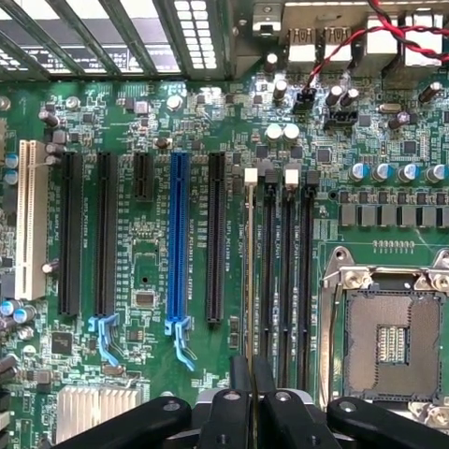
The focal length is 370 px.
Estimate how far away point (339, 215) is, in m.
0.199
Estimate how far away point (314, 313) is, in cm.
20.0
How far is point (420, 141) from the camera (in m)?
0.198
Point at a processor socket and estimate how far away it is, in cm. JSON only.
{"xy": [391, 341], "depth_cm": 19.6}
